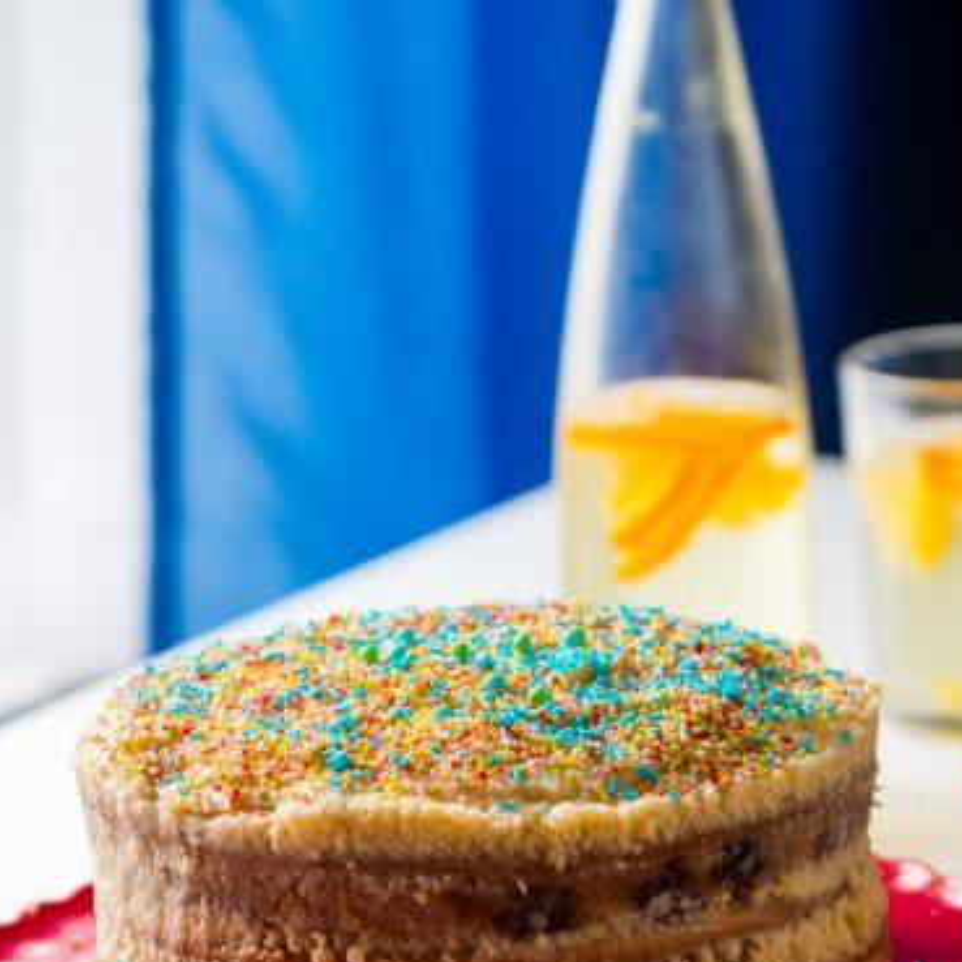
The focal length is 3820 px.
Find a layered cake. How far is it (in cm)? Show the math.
Location: (486, 861)
Edges: (102, 869), (869, 853)
Size in the image = √((869 − 102)² + (869 − 853)²) = 767 px
Physical size ≈ 17.7 cm
Distance from the camera = focal length × physical size / size in the image = 3820 × 17.7 / 767 = 88.2 cm
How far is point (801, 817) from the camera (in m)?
0.894
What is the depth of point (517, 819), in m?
0.860
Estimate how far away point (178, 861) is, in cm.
88.4
